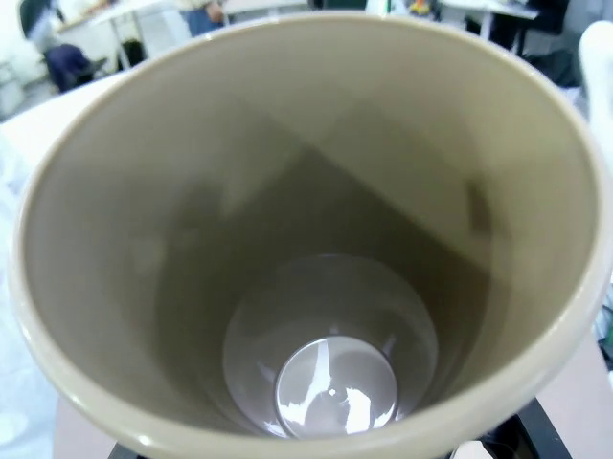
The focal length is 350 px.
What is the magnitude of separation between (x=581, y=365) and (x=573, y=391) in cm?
3.2

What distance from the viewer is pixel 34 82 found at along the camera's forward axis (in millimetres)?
4077

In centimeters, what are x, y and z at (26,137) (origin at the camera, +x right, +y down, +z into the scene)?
(-82.6, -28.9, 76.4)

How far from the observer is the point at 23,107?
3576 mm

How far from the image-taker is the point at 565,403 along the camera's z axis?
0.792 feet

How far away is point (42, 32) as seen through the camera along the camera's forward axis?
2812 mm

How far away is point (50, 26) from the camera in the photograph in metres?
2.87

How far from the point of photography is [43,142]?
2.307ft

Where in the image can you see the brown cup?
[325, 287]

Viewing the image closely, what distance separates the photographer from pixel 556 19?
1.58 metres

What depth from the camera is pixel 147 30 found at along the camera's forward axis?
2.74 meters

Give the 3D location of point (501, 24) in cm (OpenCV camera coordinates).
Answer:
(126.0, -135.4, 169.0)
